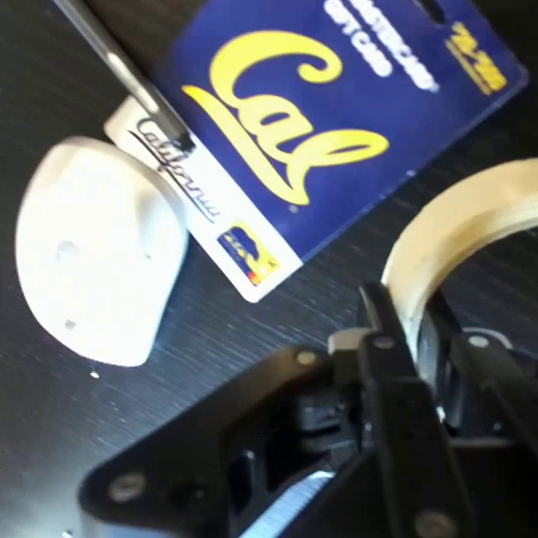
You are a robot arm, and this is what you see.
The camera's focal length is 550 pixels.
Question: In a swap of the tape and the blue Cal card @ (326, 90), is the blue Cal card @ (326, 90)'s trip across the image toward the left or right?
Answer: right

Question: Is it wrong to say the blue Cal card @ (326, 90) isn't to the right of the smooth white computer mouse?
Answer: yes

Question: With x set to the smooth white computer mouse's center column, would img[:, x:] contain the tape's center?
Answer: yes

